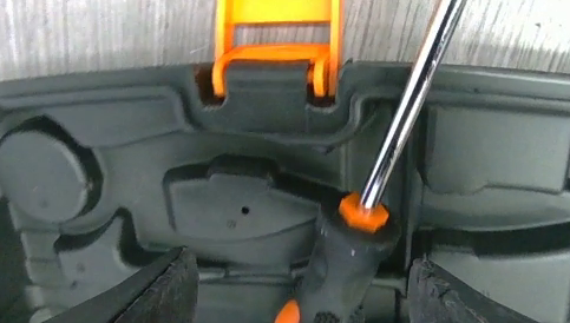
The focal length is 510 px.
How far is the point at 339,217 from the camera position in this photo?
0.145 metres

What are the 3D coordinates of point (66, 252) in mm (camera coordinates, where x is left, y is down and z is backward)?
(81, 34, -192)

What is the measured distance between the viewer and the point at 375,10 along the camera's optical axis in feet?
0.518

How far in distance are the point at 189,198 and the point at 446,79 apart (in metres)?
0.089

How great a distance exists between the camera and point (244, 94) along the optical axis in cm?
13.9

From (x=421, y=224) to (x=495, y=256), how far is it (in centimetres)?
2.4

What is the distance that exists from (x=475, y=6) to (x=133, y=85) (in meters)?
0.101

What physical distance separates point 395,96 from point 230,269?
0.306 feet

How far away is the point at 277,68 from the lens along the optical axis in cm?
13.8

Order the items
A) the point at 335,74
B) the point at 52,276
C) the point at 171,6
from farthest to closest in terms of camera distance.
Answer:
the point at 52,276 → the point at 171,6 → the point at 335,74

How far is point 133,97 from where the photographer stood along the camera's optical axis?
0.146m

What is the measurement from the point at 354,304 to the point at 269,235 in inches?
1.44

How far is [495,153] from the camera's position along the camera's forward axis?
0.138 meters

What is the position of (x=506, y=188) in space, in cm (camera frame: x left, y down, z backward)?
(-6.3, 0.8, -14.2)

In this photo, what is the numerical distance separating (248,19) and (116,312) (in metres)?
0.100

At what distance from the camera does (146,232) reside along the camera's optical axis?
191 mm

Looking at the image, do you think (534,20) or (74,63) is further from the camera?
(74,63)

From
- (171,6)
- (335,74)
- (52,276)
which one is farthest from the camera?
(52,276)

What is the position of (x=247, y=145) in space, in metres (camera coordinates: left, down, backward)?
(0.012, -0.005, -0.168)

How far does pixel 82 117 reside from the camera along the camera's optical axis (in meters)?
0.158

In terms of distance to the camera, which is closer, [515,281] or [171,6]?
[515,281]

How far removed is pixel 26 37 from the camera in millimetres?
186

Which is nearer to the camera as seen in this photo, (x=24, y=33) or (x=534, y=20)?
(x=534, y=20)
